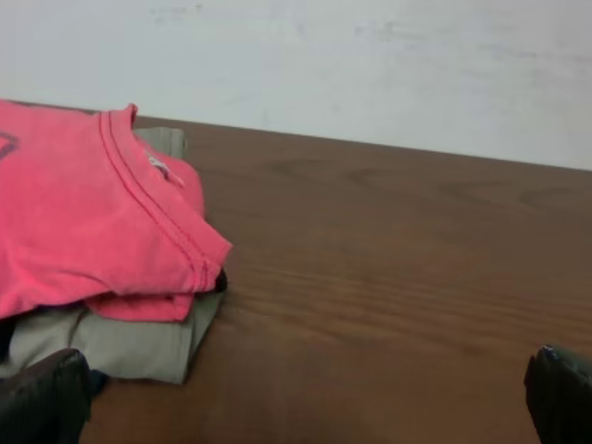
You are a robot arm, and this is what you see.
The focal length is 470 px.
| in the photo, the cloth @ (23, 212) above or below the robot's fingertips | above |
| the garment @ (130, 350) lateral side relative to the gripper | left |
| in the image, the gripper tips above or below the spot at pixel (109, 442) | above |
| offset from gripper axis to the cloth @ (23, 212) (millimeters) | 148 to the left, then 34 down |
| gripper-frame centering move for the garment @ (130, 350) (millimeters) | 99 to the left, then 110 down |
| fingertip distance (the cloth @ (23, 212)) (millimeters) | 207 |
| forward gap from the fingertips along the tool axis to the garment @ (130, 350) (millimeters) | 122 |
